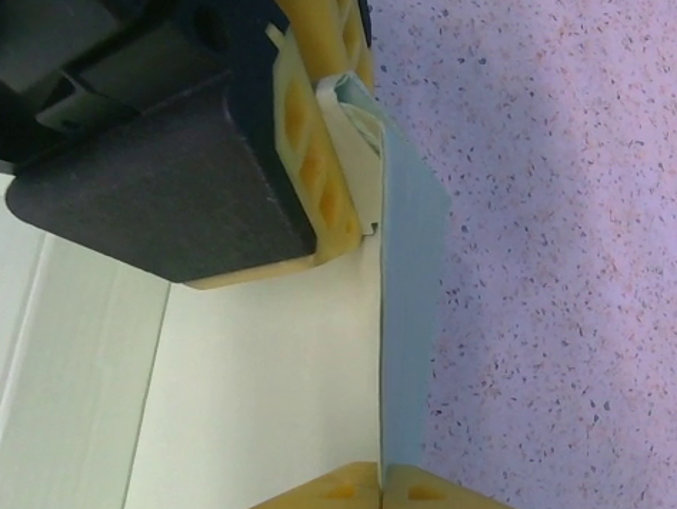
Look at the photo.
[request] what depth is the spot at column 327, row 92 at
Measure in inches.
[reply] 4.4 inches
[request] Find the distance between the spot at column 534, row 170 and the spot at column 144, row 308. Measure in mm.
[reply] 180 millimeters
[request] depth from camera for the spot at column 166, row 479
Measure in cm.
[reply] 16.9 centimeters
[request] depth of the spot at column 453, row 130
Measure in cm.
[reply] 24.3 centimeters
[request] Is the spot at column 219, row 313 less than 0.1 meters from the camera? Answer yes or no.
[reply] no
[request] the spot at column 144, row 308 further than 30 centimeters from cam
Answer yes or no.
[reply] no
